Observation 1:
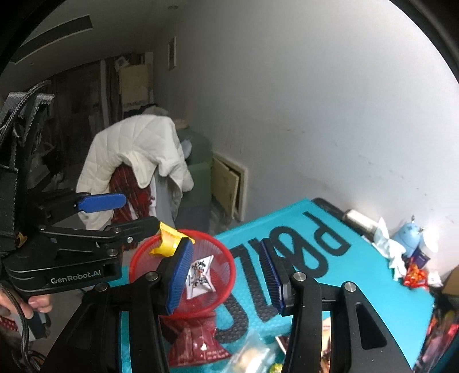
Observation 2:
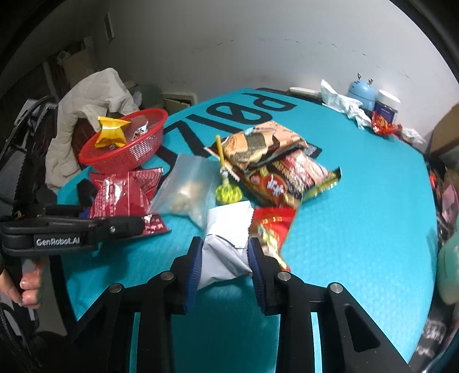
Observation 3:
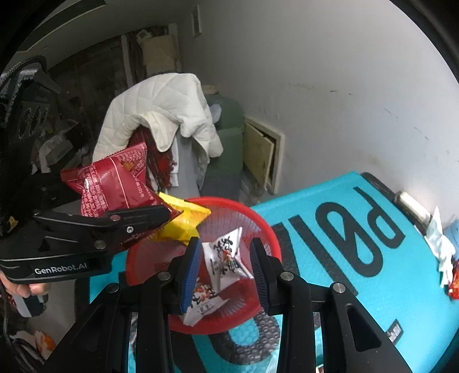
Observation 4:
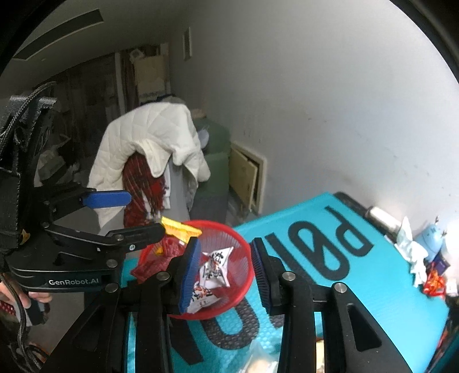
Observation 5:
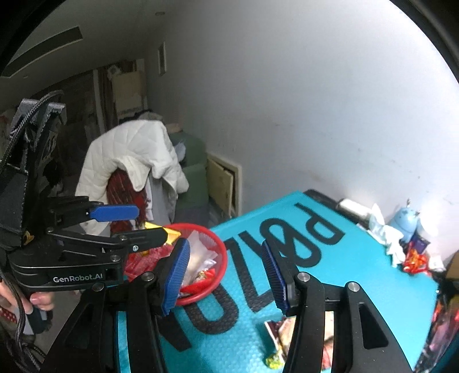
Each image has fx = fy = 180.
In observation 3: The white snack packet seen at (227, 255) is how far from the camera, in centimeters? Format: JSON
{"answer_cm": 20.8}
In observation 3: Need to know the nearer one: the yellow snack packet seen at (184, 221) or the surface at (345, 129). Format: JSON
{"answer": "yellow snack packet seen at (184, 221)"}
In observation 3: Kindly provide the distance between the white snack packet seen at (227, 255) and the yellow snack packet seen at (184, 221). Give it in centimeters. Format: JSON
{"answer_cm": 6.7}
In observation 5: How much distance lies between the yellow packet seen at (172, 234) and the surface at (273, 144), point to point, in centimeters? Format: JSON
{"answer_cm": 55.4}
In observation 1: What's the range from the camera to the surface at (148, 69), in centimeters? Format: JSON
{"answer_cm": 212.9}
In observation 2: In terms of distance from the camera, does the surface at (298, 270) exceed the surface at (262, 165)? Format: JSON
{"answer": false}
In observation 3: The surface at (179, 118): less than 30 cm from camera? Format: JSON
{"answer": false}
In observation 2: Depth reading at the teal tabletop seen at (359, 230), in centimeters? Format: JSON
{"answer_cm": 14.9}
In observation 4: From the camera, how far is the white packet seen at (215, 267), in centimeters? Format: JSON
{"answer_cm": 26.4}
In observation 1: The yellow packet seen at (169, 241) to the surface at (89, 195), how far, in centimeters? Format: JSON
{"answer_cm": 17.7}
